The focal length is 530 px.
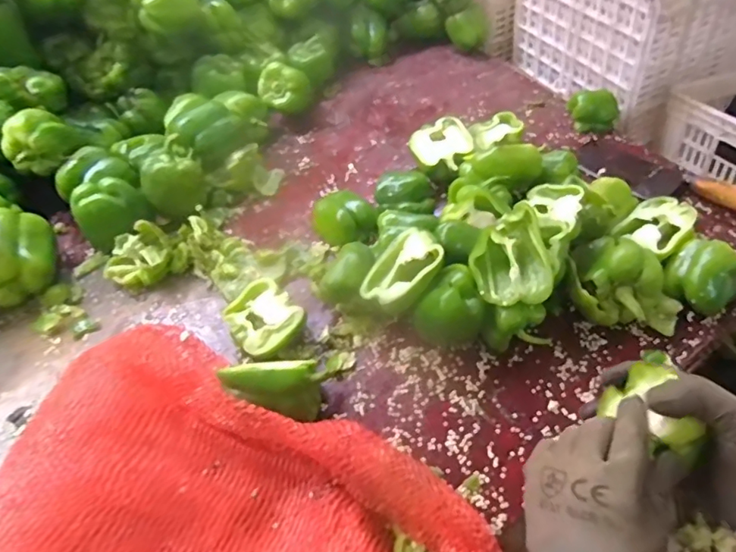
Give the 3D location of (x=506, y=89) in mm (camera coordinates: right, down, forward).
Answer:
(272, -362, 991)

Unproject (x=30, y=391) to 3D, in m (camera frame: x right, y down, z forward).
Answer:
(-0.358, 0.127, 0.650)

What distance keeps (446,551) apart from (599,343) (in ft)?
0.97

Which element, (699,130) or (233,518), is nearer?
(233,518)

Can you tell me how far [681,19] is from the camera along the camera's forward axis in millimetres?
776

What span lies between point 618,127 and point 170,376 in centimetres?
81.1

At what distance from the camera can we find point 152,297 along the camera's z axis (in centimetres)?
72.9

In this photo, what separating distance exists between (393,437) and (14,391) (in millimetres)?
419

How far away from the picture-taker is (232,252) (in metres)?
0.74

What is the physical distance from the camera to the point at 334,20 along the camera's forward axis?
103.2 cm

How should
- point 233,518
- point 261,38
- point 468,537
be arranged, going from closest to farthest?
point 468,537
point 233,518
point 261,38

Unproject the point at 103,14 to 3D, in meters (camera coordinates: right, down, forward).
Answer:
(-0.409, -0.417, 0.932)

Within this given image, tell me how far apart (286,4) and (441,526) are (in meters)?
0.90

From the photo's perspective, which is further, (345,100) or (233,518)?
(345,100)

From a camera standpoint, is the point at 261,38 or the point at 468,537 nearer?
the point at 468,537

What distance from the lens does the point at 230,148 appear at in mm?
850

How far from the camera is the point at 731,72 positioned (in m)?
0.91

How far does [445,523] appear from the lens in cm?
45.8

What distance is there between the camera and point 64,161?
2.630 ft

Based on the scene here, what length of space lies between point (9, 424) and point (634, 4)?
3.280 ft

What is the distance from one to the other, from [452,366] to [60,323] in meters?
0.47

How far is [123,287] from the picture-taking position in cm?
73.7

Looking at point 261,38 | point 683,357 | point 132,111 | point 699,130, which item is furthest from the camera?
point 261,38
